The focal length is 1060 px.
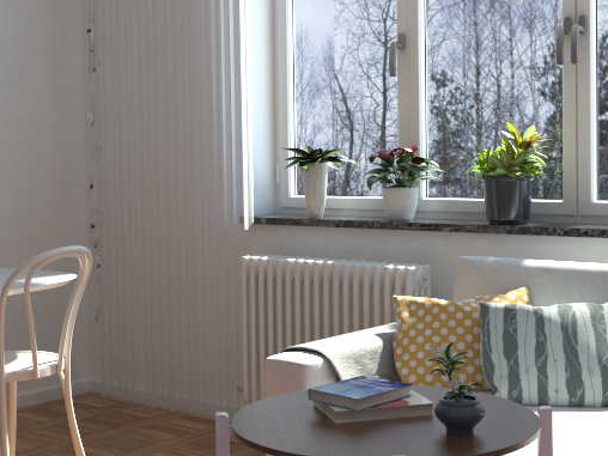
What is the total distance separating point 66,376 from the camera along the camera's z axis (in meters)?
3.70

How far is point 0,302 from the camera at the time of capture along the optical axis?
3.36 meters

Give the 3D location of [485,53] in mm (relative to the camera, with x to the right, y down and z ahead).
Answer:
(730, -703, 4240)

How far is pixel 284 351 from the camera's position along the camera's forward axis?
332 cm

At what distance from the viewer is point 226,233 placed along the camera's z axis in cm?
474

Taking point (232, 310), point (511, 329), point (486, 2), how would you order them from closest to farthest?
1. point (511, 329)
2. point (486, 2)
3. point (232, 310)

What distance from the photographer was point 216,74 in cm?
473

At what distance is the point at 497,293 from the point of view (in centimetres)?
356

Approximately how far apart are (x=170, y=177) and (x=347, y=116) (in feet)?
2.94

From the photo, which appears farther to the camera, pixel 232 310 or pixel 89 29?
pixel 89 29

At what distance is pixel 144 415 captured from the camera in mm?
4994

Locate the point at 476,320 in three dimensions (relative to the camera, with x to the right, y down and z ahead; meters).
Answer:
(0.55, 0.29, 3.37)

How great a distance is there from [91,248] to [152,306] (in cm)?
61

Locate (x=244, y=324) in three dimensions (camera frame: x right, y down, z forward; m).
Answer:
(-0.25, 0.41, 4.52)

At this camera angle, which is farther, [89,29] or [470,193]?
[89,29]

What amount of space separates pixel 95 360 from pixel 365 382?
350cm

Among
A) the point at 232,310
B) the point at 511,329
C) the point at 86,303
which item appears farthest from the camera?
the point at 86,303

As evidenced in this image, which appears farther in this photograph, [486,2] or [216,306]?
[216,306]

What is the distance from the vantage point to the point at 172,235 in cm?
498

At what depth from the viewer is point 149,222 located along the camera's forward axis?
5091mm

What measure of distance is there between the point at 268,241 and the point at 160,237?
0.61 metres

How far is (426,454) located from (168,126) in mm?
3291

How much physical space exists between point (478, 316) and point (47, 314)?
2.67m
